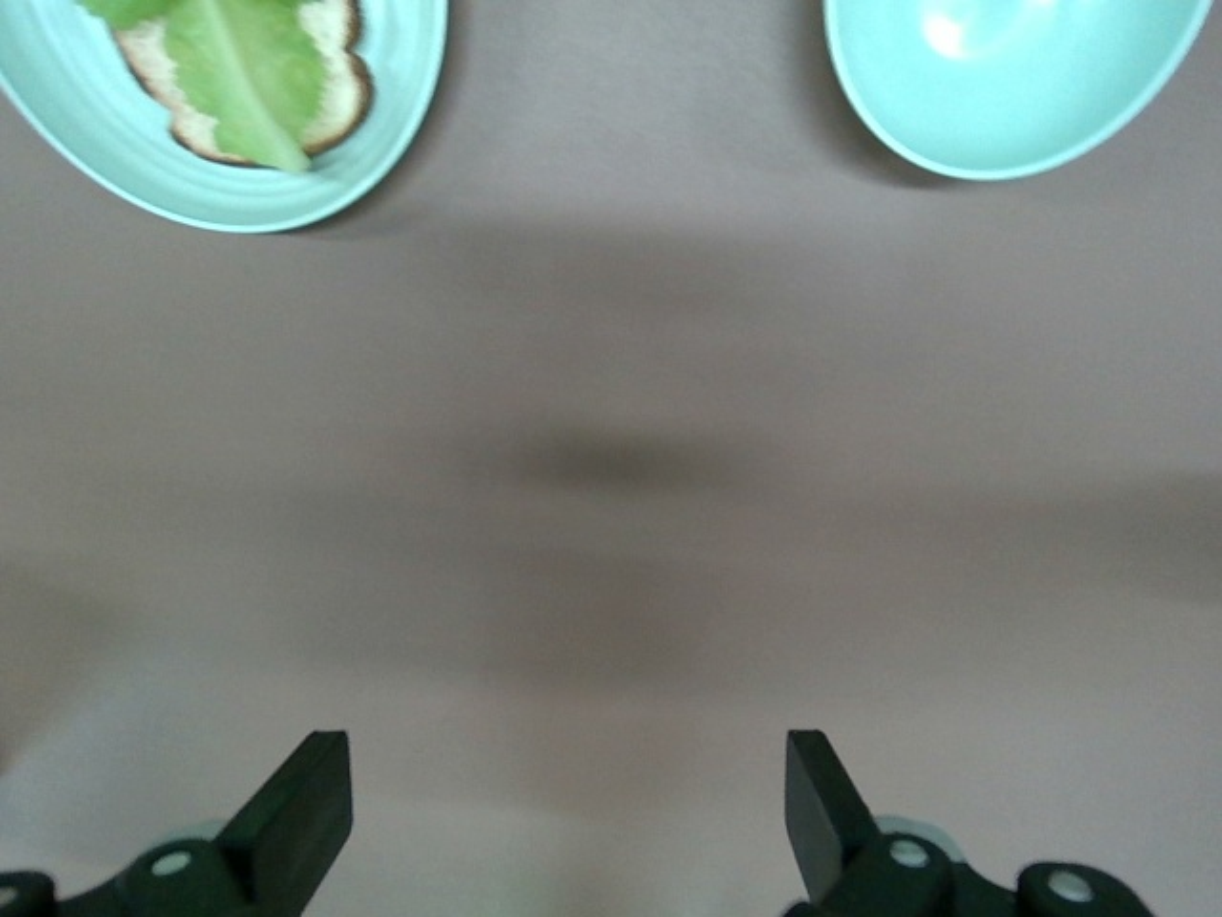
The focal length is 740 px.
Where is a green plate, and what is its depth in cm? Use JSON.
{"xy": [401, 134], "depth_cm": 31.5}
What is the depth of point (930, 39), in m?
0.308
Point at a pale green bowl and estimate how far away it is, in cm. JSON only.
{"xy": [1011, 77], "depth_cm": 30.7}
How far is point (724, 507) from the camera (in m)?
0.409
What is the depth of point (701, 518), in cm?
41.2
